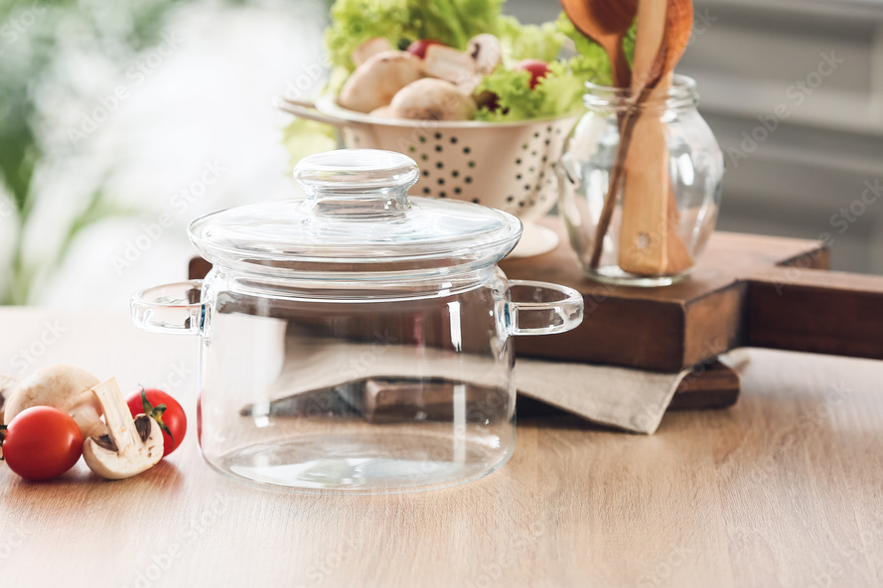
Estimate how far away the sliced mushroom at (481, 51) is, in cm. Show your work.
Endpoints: (483, 33), (483, 74)
Actual span ≈ 2.5 cm
Span in pixels = 74 - 33 = 41 px
Focal length ≈ 2490 px
Distance = focal length × actual span / span in pixels = 2490 × 2.5 / 41 = 151.8 cm
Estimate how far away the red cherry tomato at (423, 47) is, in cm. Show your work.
Endpoints: (406, 50), (442, 43)
Actual span ≈ 2.3 cm
Span in pixels = √((442 - 406)² + (50 - 43)²) = 37 px
Distance = focal length × actual span / span in pixels = 2490 × 2.3 / 37 = 154.8 cm
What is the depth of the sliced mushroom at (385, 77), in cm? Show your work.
Endpoints: (344, 107), (411, 54)
Actual span ≈ 5.2 cm
Span in pixels = √((411 - 344)² + (107 - 54)²) = 85 px
Distance = focal length × actual span / span in pixels = 2490 × 5.2 / 85 = 152.3 cm
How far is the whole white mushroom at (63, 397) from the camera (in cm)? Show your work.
Endpoints: (4, 410), (107, 428)
Actual span ≈ 5.6 cm
Span in pixels = √((107 - 4)² + (428 - 410)²) = 105 px
Distance = focal length × actual span / span in pixels = 2490 × 5.6 / 105 = 132.8 cm
